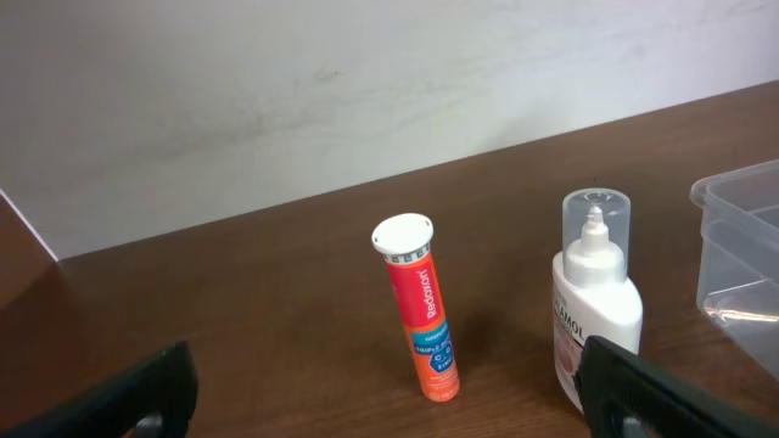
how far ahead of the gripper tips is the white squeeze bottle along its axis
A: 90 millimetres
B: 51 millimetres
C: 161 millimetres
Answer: A: 90 millimetres
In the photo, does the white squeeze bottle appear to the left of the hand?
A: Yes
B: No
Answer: B: No
